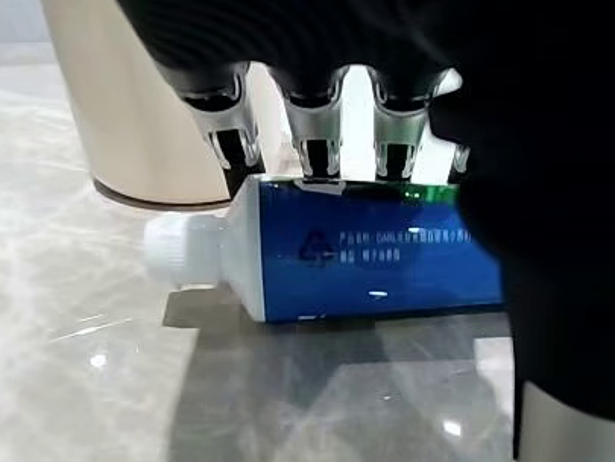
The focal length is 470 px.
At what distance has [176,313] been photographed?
0.611 ft

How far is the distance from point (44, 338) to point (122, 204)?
0.320 feet

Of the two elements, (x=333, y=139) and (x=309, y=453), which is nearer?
(x=309, y=453)

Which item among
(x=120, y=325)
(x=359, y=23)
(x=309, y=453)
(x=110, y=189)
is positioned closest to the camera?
(x=359, y=23)

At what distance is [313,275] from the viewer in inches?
5.71

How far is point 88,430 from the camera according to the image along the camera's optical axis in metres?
0.142

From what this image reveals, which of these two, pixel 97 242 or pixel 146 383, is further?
pixel 97 242

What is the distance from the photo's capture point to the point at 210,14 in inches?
3.35

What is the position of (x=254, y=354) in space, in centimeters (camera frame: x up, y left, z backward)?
(-4.4, 1.9, -16.8)

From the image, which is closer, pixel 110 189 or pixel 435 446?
pixel 435 446

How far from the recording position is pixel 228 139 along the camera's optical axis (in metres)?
0.173

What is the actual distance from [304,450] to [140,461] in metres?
0.045

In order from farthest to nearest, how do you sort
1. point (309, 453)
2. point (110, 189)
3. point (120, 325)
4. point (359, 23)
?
point (110, 189) > point (120, 325) > point (309, 453) > point (359, 23)

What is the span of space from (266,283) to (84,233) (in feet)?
0.411

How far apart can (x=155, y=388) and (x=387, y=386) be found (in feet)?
0.247

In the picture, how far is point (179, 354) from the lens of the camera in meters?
0.168

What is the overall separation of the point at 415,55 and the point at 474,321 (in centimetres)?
11.4

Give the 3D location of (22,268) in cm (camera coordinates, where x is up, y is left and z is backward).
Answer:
(-1.7, 11.3, -21.2)

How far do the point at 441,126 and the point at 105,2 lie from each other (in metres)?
0.184

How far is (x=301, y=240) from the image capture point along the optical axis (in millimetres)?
146

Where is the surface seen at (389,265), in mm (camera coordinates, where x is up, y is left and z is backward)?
(-10, -25, -144)

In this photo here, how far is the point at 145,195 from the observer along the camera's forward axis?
0.828 feet

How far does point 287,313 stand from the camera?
0.487ft
